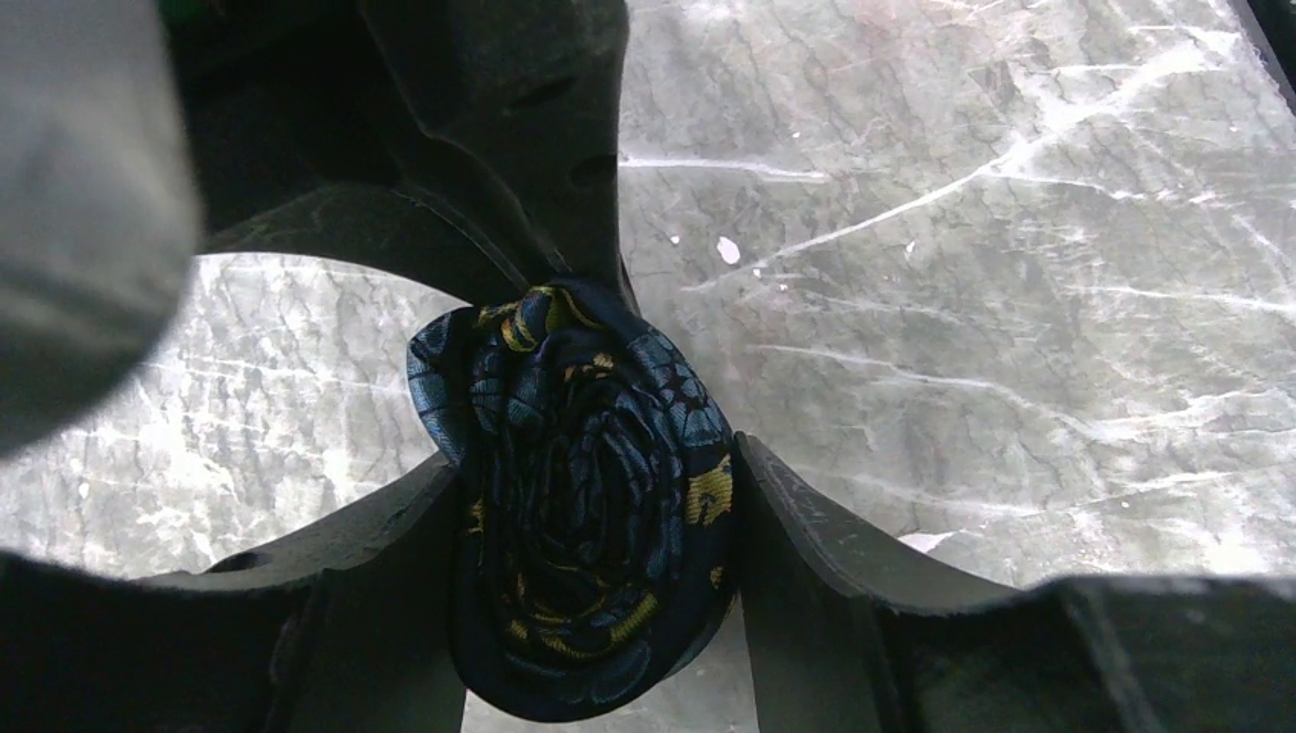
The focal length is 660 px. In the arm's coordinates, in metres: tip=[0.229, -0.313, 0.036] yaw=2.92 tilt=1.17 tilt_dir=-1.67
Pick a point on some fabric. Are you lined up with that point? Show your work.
Fabric: at (569, 413)
Going straight down, the gripper lands at: (619, 447)
Offset right in the image ≈ -0.002 m
Offset up in the image ≈ 0.003 m
Image right, in the arm's axes = (cos(yaw), sin(yaw)) = (cos(2.92), sin(2.92)) = (-0.976, 0.220)
Image up, in the arm's axes = (-sin(yaw), cos(yaw)) = (-0.220, -0.976)
Move = offset right × image right + offset up × image up = -0.002 × (-0.976, 0.220) + 0.003 × (-0.220, -0.976) = (0.001, -0.003) m
New position = tip + move = (0.229, -0.313) + (0.001, -0.003) = (0.230, -0.316) m
Distance to move = √(0.001² + (-0.003)²) = 0.003 m
Lined up (within 0.02 m)? 0.003 < 0.02, so yes
